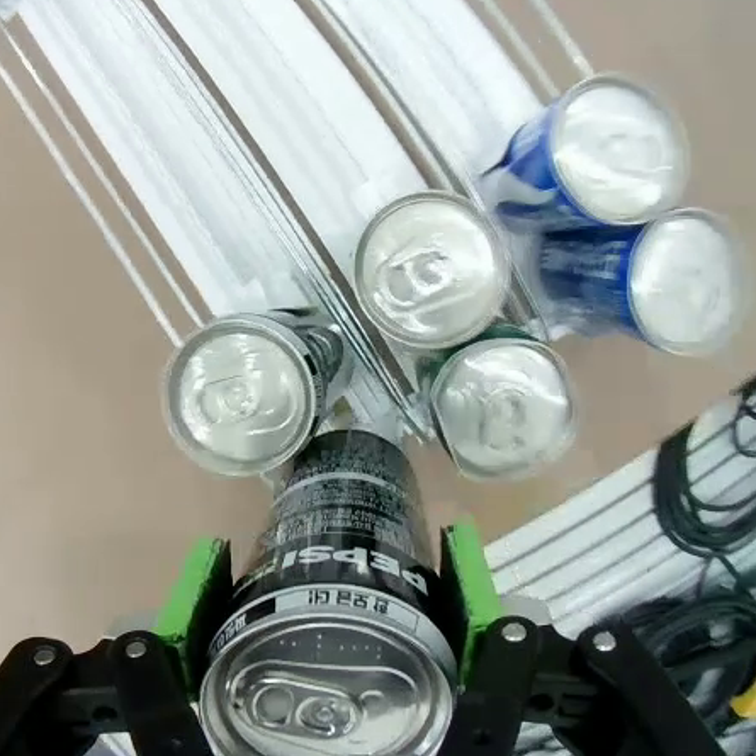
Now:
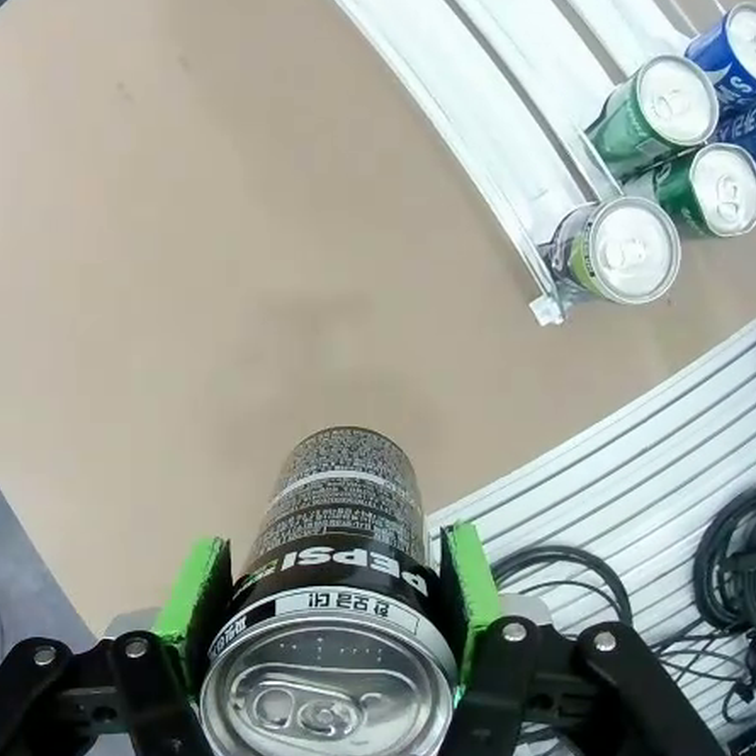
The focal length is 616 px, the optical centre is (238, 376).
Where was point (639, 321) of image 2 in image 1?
[443, 482]
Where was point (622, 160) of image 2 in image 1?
hidden
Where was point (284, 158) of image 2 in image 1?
[15, 290]
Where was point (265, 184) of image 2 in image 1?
out of view
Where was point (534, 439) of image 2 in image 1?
hidden
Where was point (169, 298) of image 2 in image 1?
out of view
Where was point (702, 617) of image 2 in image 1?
hidden
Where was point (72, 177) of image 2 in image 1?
out of view
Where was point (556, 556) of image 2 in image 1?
hidden
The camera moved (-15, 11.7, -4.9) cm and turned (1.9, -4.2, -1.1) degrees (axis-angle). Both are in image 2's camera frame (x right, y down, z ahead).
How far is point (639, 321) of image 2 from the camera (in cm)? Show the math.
Match in image 1: (443, 482)
Lens distortion: too large to triangulate
Estimated depth ≈ 38.8 cm
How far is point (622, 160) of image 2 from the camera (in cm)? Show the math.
Match in image 1: hidden, so can't triangulate
Estimated depth ≈ 32.2 cm
